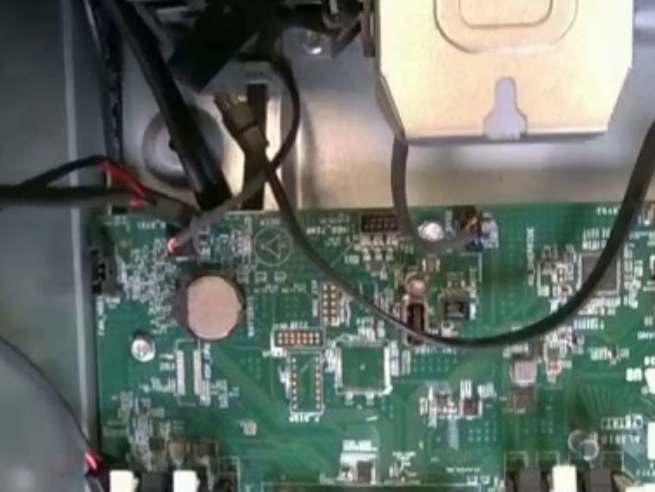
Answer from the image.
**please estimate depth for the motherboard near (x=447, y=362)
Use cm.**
about 21.8 centimeters

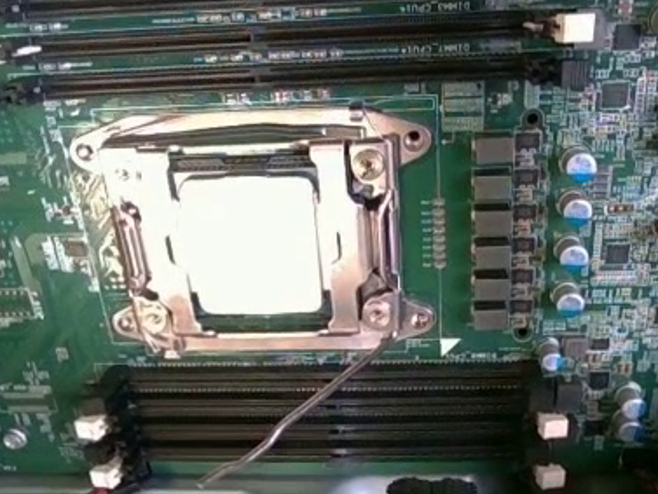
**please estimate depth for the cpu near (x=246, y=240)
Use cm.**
about 20.3 centimeters

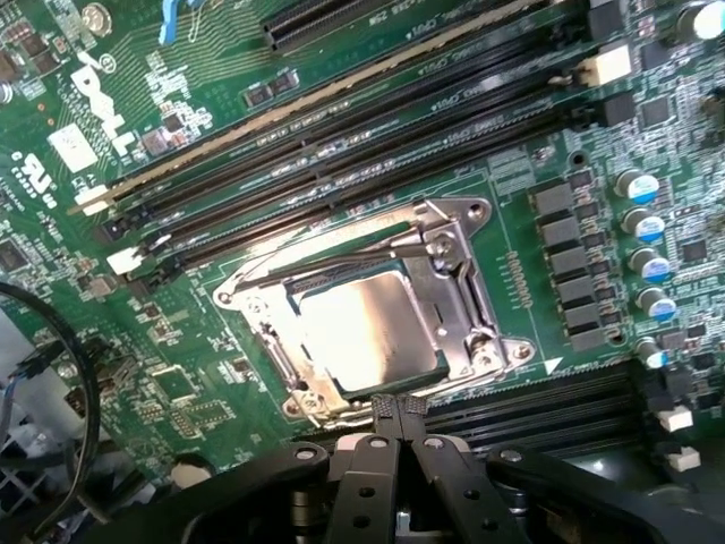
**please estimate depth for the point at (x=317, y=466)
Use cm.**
about 9.8 centimeters

